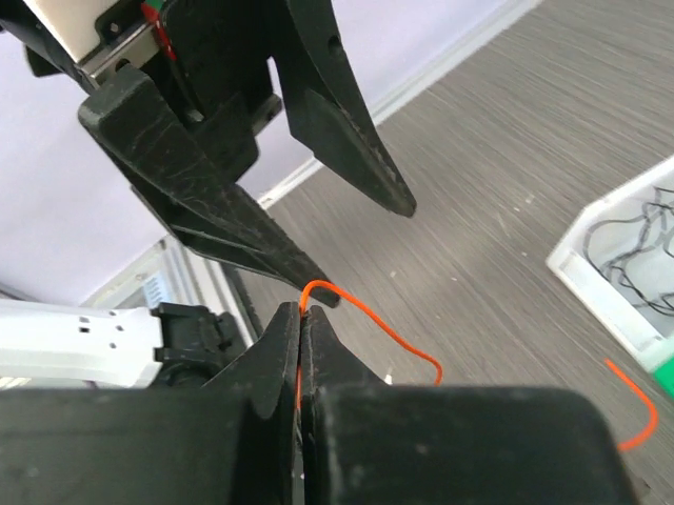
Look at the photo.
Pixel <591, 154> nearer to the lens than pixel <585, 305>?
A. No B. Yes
A. No
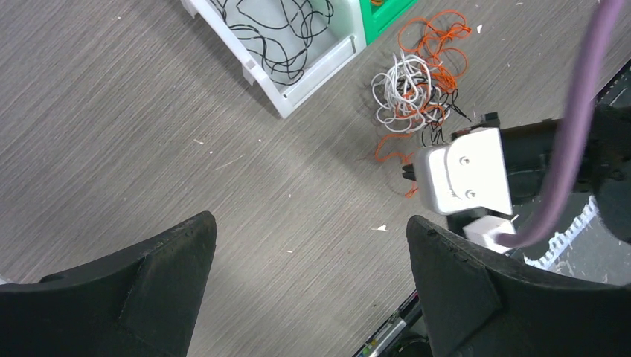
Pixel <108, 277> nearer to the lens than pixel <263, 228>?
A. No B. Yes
B. Yes
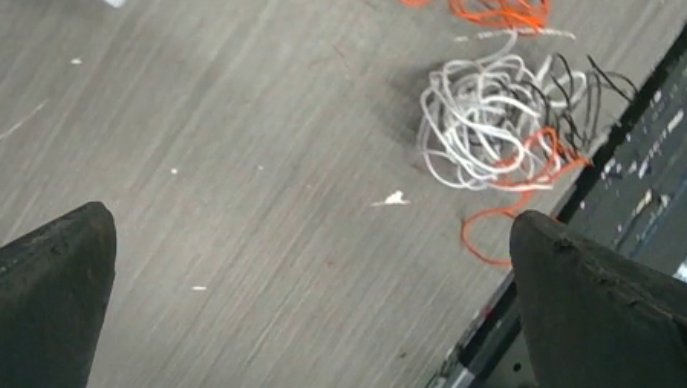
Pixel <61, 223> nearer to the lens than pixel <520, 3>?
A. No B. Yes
B. Yes
